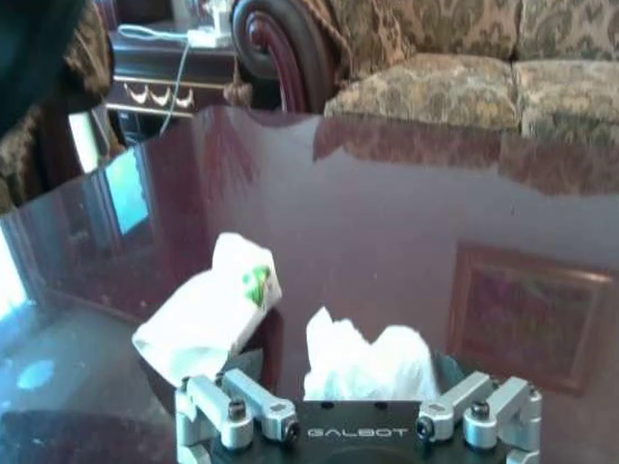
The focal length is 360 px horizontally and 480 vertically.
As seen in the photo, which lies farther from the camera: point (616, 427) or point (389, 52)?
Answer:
Point (389, 52) is the more distant one.
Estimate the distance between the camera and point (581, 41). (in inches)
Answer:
It's roughly 47.8 inches from the lens.
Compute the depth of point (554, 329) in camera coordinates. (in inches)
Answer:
Point (554, 329) sits about 10.2 inches away.
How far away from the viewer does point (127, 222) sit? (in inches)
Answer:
16.0 inches, roughly.
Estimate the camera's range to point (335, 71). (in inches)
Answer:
44.7 inches from the camera.
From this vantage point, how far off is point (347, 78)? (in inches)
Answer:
Roughly 45.0 inches.
